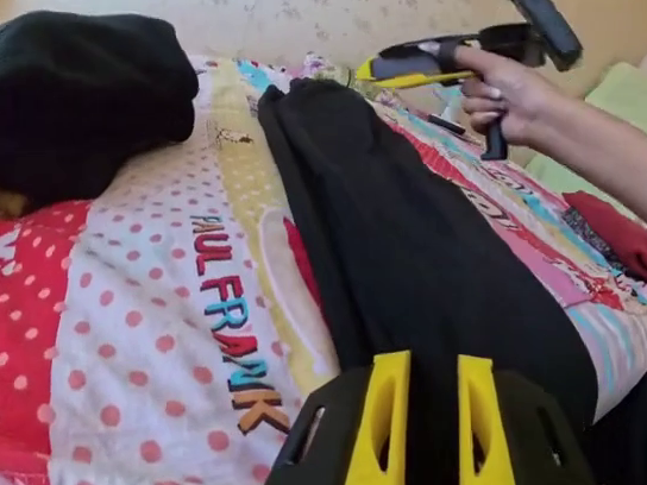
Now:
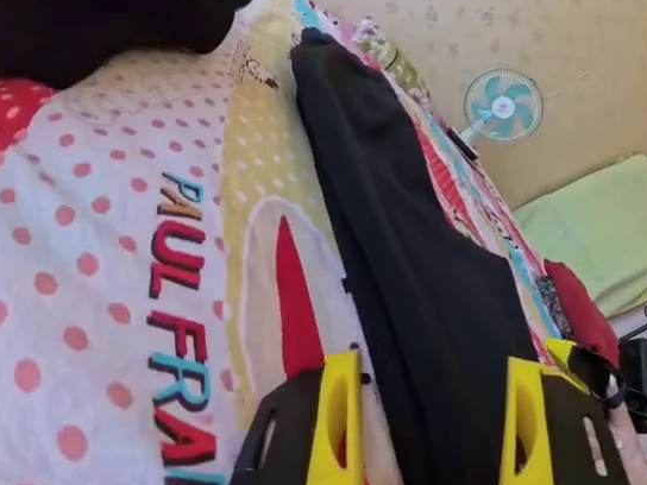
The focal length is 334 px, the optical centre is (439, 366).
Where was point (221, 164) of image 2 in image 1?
[229, 201]
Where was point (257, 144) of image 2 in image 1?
[250, 182]
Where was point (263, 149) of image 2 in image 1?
[255, 184]
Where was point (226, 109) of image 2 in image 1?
[219, 170]
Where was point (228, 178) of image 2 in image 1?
[237, 207]
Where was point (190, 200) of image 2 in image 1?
[215, 225]
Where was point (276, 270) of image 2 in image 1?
[285, 247]
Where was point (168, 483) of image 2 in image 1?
[227, 359]
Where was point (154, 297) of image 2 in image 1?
[206, 277]
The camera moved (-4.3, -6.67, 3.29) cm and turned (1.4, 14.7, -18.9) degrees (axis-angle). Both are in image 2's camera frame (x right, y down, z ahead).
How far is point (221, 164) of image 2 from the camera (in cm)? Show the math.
In image 1: (229, 201)
Lens distortion: too large to triangulate
Depth ~ 13.8 cm
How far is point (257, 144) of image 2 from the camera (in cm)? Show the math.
In image 1: (250, 182)
Lens distortion: too large to triangulate
Depth ~ 17.3 cm
